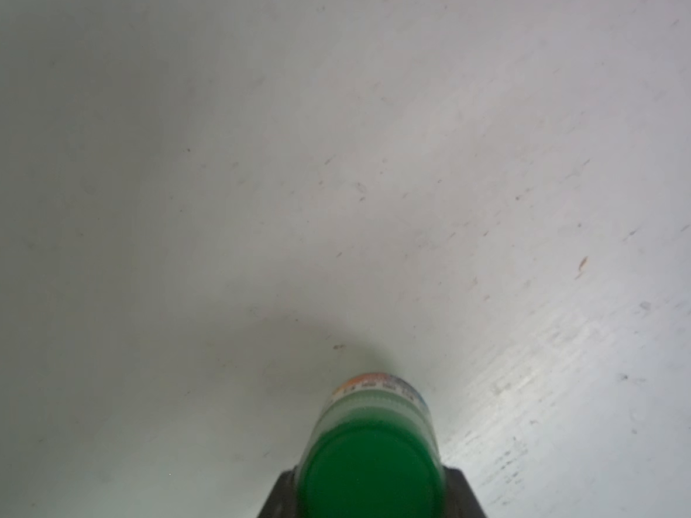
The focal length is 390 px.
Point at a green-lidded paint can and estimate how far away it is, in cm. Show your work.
Location: (370, 470)
Edges: (297, 483), (442, 470)
Span in pixels = √((442 − 297)² + (483 − 470)²) = 146 px
True span ≈ 3.1 cm
Distance = focal length × true span / span in pixels = 390 × 3.1 / 146 = 8.3 cm
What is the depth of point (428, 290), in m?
0.127
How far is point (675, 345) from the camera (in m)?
0.125
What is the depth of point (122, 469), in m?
0.138
